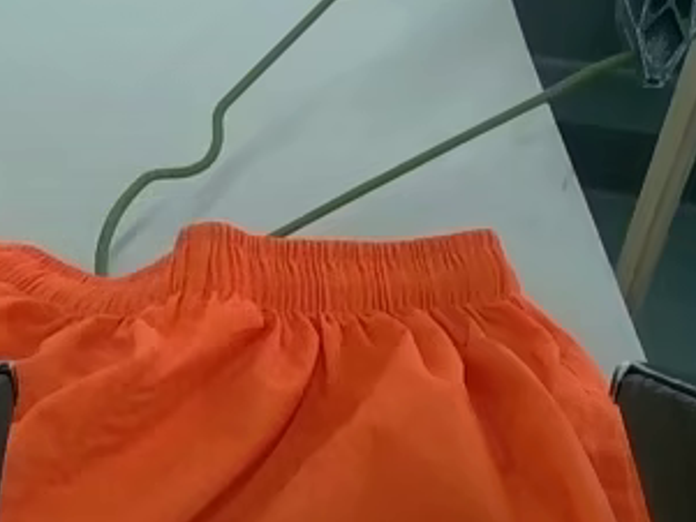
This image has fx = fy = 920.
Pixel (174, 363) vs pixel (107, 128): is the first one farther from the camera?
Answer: no
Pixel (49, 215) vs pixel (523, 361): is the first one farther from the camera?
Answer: yes
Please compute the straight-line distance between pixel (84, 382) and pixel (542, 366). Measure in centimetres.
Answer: It comes to 14.1 cm.
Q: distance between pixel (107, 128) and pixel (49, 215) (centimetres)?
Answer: ~7.2 cm
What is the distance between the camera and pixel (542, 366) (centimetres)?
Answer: That's 28.7 cm.
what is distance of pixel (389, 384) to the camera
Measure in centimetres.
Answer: Pixel (389, 384) sits about 27.8 cm away.
